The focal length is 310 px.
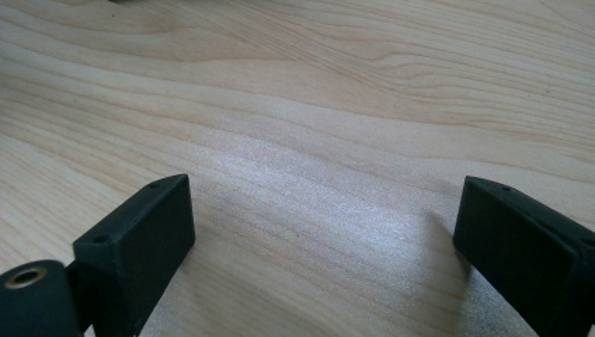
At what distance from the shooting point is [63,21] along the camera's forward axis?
0.637ft

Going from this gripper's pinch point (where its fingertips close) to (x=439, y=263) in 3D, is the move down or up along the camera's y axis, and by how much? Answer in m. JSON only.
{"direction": "down", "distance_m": 0.032}

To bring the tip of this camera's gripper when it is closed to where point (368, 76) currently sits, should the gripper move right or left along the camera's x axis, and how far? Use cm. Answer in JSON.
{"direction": "right", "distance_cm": 3.1}

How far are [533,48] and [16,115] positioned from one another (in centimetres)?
29.8

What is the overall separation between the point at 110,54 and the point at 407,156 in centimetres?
17.9

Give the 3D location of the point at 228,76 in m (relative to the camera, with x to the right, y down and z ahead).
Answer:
(-0.039, -0.051, 0.171)

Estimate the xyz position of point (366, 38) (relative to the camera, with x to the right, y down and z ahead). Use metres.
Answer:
(0.043, -0.080, 0.187)

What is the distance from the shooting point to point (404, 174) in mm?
143

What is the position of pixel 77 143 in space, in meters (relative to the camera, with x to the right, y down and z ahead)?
(-0.109, -0.012, 0.151)

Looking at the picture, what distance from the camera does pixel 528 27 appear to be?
0.20m

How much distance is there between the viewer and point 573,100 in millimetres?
166

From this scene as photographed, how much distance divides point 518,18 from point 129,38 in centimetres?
24.9

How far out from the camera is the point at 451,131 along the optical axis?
15.5cm

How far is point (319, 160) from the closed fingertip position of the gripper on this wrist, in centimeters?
3.5

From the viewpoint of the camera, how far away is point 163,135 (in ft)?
0.50

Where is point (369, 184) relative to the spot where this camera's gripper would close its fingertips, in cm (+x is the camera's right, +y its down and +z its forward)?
(2.5, 0.1, 2.8)

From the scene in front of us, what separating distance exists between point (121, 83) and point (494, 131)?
0.20 m

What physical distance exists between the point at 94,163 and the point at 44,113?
0.156 feet

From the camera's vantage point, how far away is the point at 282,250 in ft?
0.41

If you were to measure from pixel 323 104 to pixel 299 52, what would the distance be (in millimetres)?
41

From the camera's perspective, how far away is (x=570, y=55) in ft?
0.60

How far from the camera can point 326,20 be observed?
0.20m
